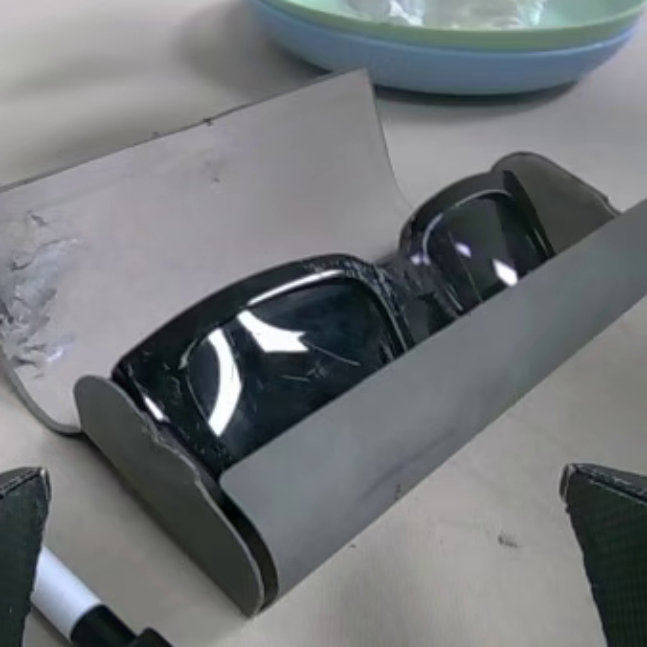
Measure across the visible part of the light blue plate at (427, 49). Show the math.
Real size ≈ 14.6 cm
Endpoints: (266, 32), (595, 68)
Apparent size = √((595 - 266)² + (68 - 32)²) = 331 px
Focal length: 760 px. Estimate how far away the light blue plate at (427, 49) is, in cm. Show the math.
Distance = focal length · real size / apparent size = 760 · 14.6 / 331 = 33.5 cm
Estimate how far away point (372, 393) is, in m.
0.151
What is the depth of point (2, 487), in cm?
9.0
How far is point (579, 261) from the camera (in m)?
0.189
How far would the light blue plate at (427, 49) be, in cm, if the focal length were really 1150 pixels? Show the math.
Distance = focal length · real size / apparent size = 1150 · 14.6 / 331 = 50.7 cm
